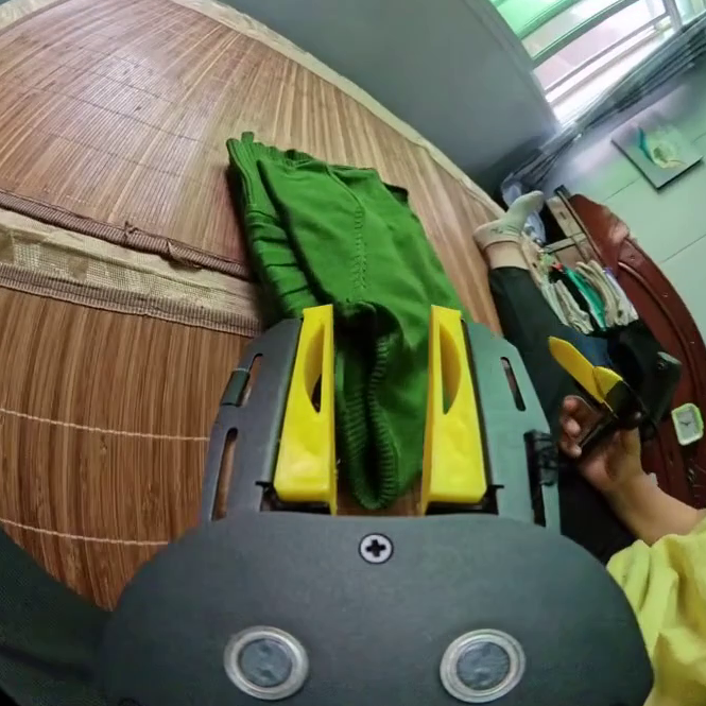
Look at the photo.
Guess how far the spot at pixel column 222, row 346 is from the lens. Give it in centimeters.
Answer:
20.0
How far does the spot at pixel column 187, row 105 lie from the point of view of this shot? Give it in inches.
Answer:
9.7
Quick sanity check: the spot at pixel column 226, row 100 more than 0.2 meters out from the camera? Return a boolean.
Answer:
true
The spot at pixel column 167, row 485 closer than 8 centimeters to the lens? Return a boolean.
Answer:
false
